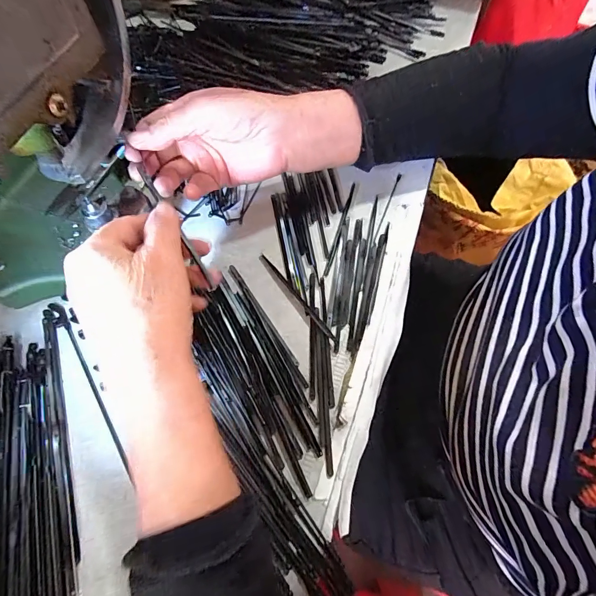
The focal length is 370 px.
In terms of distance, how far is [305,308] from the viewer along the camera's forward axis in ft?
0.932

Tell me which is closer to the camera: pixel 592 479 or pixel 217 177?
pixel 592 479

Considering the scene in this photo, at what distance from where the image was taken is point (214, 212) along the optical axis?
0.327 meters

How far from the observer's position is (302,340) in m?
0.275

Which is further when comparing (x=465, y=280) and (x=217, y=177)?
(x=465, y=280)

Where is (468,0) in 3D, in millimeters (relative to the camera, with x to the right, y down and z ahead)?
(218, -380, 467)

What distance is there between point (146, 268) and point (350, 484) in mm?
181

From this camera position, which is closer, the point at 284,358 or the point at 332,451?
the point at 332,451

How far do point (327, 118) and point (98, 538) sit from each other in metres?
0.324

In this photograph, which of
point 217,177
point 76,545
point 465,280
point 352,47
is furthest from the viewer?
point 465,280

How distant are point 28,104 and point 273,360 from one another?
196 millimetres

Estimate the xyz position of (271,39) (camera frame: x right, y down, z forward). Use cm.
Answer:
(-2.8, -27.2, 38.6)

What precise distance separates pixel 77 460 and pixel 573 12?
101.4 centimetres

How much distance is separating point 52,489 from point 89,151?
0.714ft

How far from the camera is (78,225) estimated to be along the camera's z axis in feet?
0.952

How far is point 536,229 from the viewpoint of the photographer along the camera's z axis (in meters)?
0.259

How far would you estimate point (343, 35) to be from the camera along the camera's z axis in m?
0.402

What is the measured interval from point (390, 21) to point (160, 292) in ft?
1.467

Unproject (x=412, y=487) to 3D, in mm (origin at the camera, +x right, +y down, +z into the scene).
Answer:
(105, 174, 336)

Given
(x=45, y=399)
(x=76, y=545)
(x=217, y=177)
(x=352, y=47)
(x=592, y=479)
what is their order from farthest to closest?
(x=352, y=47) > (x=217, y=177) > (x=45, y=399) > (x=76, y=545) > (x=592, y=479)

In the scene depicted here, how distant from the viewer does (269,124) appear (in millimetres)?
263

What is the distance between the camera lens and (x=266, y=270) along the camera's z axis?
301 mm

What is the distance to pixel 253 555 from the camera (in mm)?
219
